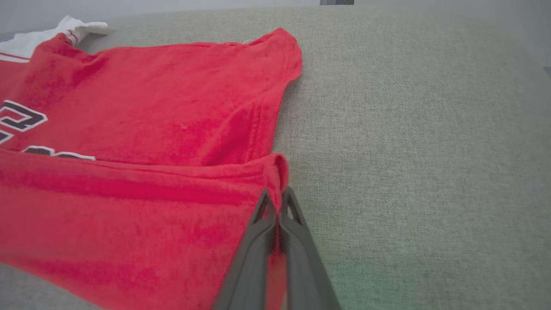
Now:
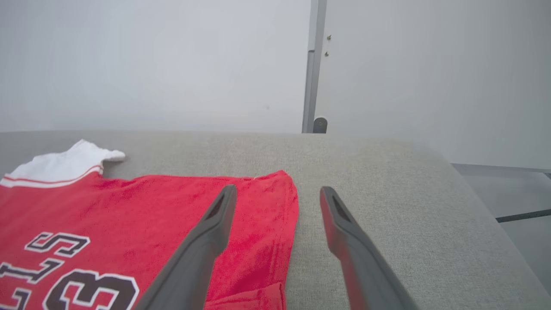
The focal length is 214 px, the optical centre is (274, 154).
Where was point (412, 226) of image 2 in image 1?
[477, 127]
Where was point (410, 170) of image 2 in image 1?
[477, 51]
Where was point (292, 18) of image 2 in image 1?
out of view
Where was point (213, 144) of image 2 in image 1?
[190, 22]
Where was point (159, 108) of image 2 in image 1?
out of view
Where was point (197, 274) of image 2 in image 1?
on the gripper
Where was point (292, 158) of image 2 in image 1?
[304, 35]
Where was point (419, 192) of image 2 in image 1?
[489, 81]
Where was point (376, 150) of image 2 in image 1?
[429, 24]
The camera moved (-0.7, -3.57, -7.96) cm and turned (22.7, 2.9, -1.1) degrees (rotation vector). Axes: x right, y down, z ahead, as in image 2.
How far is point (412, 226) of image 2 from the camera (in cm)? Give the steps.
In image 1: (477, 127)
Lens distortion: too large to triangulate
Depth ≈ 25.1 cm
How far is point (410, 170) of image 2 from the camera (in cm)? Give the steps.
In image 1: (477, 51)
Lens distortion: too large to triangulate
Depth ≈ 33.3 cm
